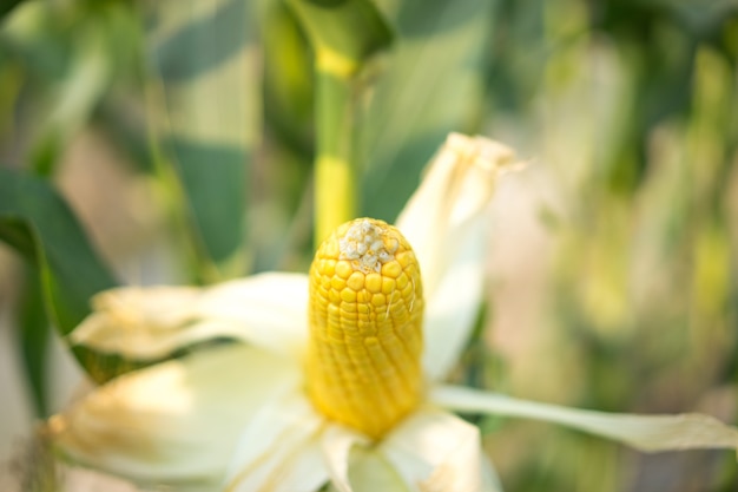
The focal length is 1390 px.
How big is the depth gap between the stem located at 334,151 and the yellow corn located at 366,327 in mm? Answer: 106
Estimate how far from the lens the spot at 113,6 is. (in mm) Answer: 1000
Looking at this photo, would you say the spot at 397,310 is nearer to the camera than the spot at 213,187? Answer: yep
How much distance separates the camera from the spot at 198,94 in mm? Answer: 885
